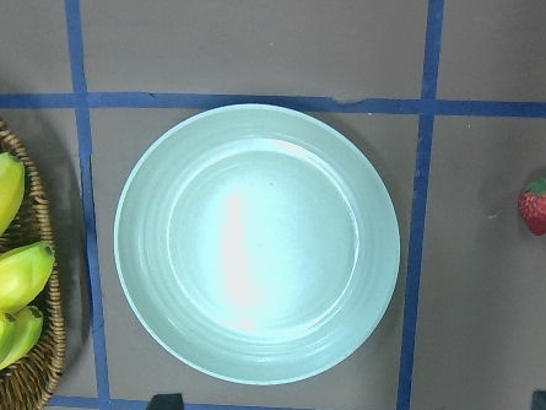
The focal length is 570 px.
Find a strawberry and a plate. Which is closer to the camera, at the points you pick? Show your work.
Strawberry: at (544, 200), depth ≈ 37.2 cm
Plate: at (258, 243), depth ≈ 41.1 cm
Comparison: 37.2 < 41.1
Closer to the camera: strawberry
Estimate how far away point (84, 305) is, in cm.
44.0
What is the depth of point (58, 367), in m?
0.413
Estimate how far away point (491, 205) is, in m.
0.402
